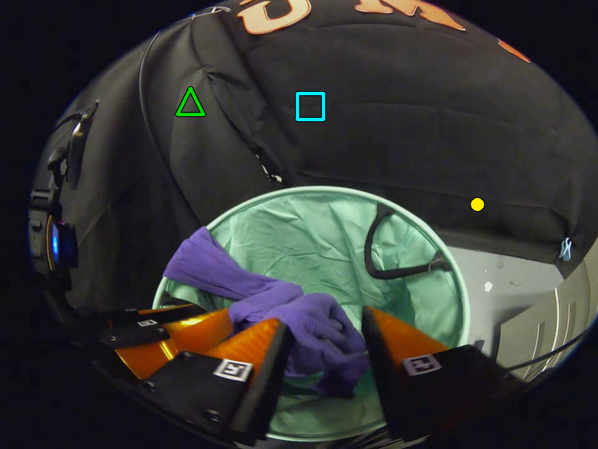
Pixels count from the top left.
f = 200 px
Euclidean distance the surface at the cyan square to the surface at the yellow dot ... 486 mm
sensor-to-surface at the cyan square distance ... 362 mm
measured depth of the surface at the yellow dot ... 353 mm
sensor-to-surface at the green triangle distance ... 315 mm
